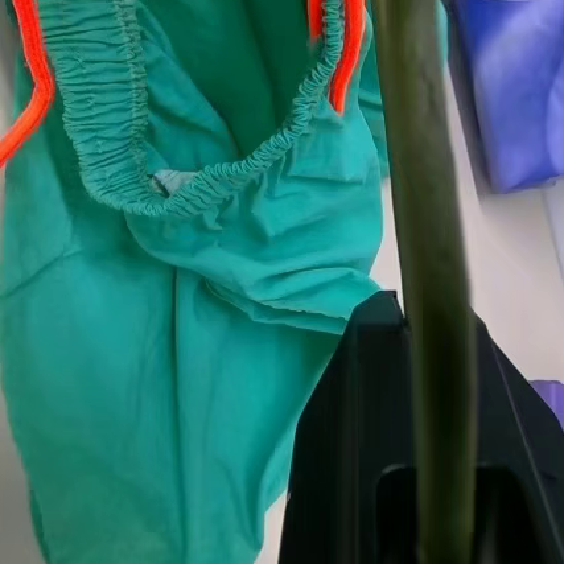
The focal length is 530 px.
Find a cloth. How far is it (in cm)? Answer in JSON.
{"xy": [193, 217], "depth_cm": 15.9}
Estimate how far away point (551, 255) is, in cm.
61.3
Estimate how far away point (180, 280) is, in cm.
17.7
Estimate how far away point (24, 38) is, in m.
0.13
